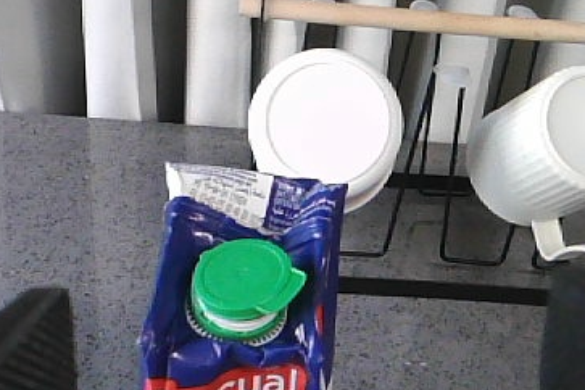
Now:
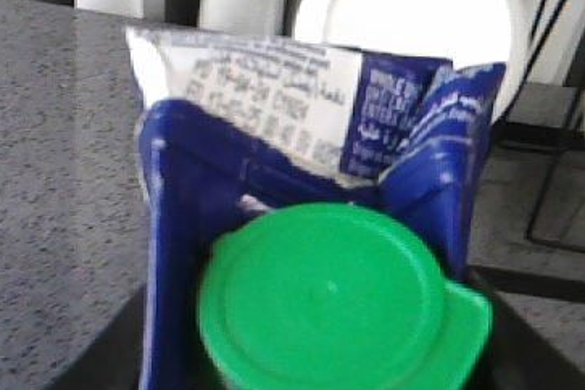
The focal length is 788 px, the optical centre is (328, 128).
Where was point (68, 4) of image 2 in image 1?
[82, 115]
